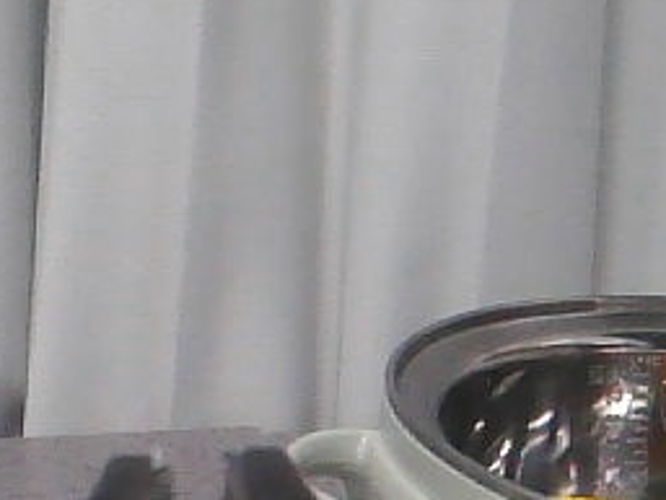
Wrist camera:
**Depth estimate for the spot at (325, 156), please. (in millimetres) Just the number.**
709

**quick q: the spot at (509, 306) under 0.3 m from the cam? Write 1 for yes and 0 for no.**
0

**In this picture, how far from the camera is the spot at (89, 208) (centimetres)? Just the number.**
65.3

